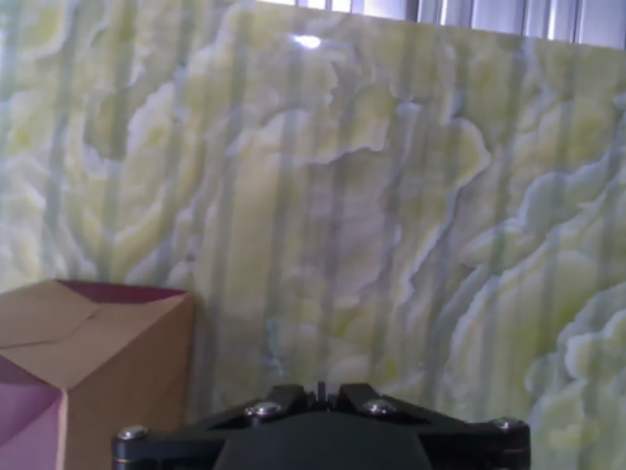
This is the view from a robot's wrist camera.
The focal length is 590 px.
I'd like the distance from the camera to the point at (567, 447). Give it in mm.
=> 428mm
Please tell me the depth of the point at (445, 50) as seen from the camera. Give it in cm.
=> 41.8cm
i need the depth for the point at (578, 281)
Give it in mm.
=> 424mm
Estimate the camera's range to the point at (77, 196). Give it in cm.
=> 41.6cm
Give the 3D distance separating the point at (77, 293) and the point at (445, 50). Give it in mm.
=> 295mm
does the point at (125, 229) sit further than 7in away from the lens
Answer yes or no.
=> Yes
